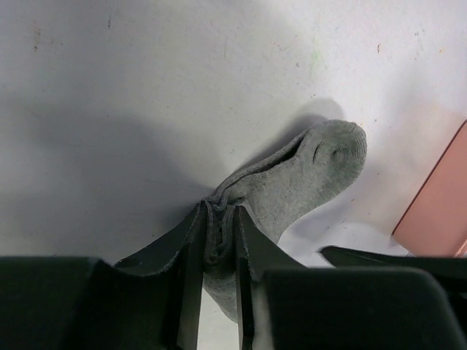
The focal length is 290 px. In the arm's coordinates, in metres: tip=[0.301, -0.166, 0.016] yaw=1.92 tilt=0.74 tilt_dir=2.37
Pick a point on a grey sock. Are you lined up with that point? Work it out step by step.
Grey sock: pixel (303, 175)
Where the gripper would land if lowered vertically: (217, 207)
Offset right in the picture ≈ 0.064 m
Offset up in the picture ≈ -0.002 m
Picture right, in the arm's axes = (cos(yaw), sin(yaw)) = (cos(1.92), sin(1.92)) = (-0.342, 0.940)
Picture up, in the arm's axes = (-sin(yaw), cos(yaw)) = (-0.940, -0.342)
Move = offset right * picture right + offset up * picture up = 0.064 * (-0.342, 0.940) + (-0.002) * (-0.940, -0.342) = (-0.020, 0.061) m
Goal = tip + move = (0.301, -0.166) + (-0.020, 0.061) = (0.281, -0.105) m
Distance to move = sqrt((-0.020)^2 + 0.061^2) = 0.064 m
Lined up (within 0.02 m)? 0.064 >= 0.02, so no
